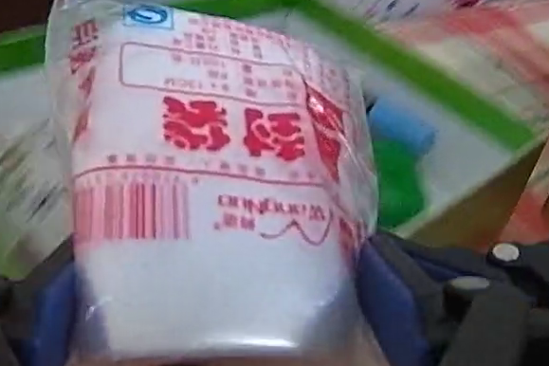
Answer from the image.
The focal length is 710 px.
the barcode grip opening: 1.1 cm
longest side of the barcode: 2.2 cm
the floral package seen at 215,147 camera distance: 13.6 cm
